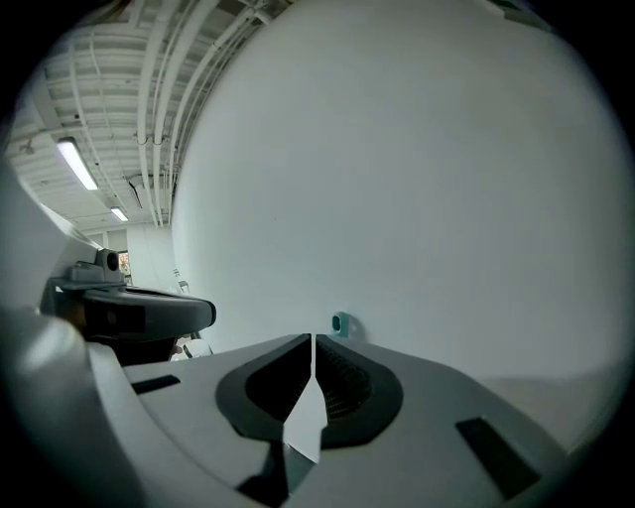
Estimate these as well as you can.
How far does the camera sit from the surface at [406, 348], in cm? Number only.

14.9

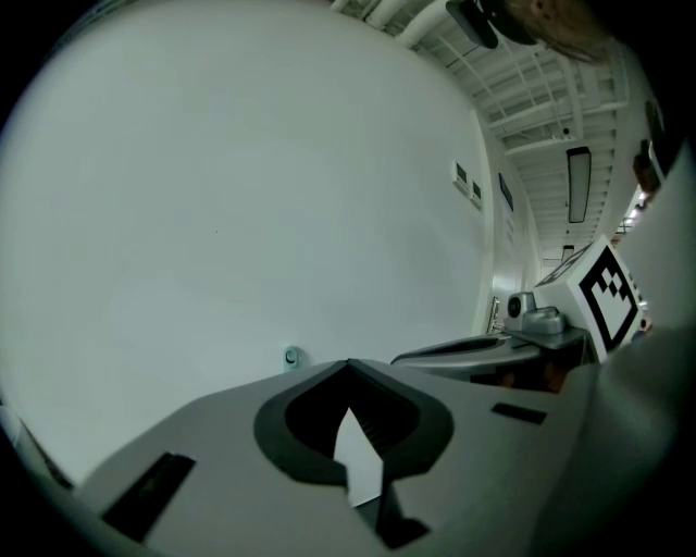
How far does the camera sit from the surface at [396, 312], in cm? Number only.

32.5

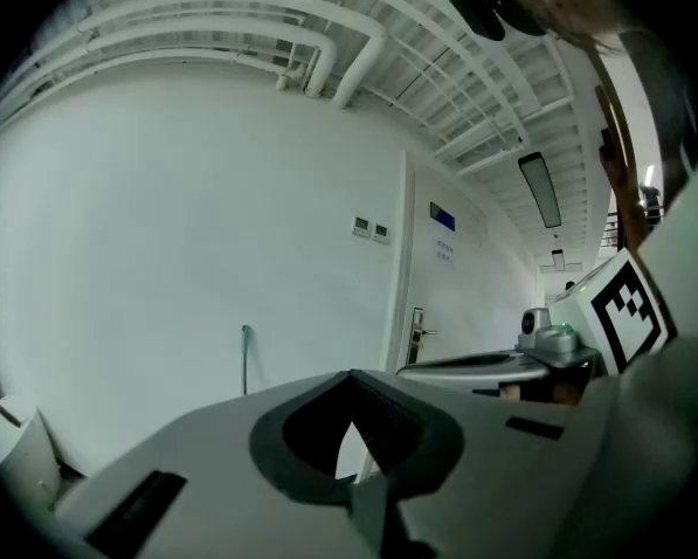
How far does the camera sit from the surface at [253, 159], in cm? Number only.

63.8

